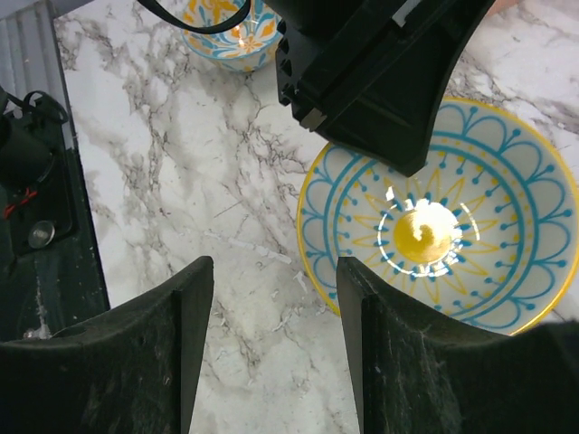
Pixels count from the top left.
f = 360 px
Of the floral bowl seen at x=242, y=42 and the spot at x=381, y=166, the camera is closer to the spot at x=381, y=166.
Looking through the camera, the spot at x=520, y=225 is about 6.8 in away.
Between the spot at x=441, y=276 and the spot at x=451, y=89, the nearer to the camera turns out to be the spot at x=441, y=276.
The camera sees the spot at x=169, y=206 at a depth of 14.1 in.
Looking through the camera, the spot at x=391, y=252 is about 8.1 in away.
The spot at x=233, y=395 is at a depth of 11.3 in.
